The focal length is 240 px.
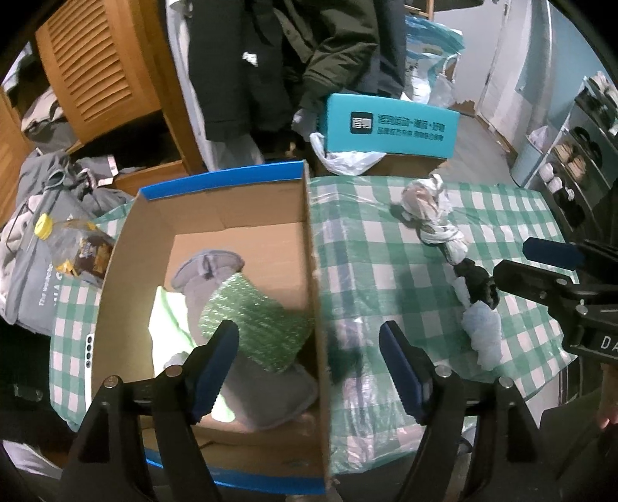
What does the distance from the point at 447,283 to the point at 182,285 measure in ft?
1.162

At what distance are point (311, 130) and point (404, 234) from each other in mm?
388

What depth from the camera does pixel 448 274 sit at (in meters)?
0.308

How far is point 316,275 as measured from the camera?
0.583 feet

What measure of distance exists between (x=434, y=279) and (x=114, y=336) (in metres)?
0.414

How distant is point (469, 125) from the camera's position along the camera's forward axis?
1210 mm

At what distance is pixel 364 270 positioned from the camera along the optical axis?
293 millimetres

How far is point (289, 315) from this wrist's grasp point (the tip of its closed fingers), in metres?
0.113

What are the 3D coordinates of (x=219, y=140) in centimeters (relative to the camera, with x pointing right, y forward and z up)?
(-20.8, 47.7, 28.1)

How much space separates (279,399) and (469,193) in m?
0.452

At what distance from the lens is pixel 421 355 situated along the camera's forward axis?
0.080 meters

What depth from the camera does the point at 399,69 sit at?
0.358 meters

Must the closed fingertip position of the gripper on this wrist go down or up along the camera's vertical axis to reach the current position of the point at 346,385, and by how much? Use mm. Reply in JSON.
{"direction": "down", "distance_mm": 102}

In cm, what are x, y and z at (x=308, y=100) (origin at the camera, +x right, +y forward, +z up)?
(0.1, 42.5, 34.3)

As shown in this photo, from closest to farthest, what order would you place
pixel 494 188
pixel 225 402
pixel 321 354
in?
pixel 321 354 → pixel 225 402 → pixel 494 188

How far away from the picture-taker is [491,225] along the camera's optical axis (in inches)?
13.59

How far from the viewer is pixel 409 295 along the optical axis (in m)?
0.288

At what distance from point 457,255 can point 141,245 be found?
44.4cm

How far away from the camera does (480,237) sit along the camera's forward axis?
33.8 centimetres

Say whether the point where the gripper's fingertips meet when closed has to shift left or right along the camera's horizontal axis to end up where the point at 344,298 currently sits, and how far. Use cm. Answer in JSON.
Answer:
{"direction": "right", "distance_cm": 4.4}

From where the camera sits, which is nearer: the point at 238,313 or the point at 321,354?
the point at 321,354

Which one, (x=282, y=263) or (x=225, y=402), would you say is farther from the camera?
(x=282, y=263)

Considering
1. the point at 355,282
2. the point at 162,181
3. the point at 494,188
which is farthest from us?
the point at 162,181

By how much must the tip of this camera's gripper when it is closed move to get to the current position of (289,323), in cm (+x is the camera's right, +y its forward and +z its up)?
(-1.8, 9.7, -2.7)

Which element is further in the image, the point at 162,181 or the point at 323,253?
the point at 162,181

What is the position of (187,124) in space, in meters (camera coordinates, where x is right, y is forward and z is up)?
(-0.381, 0.590, 0.431)

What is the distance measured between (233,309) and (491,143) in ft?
5.999
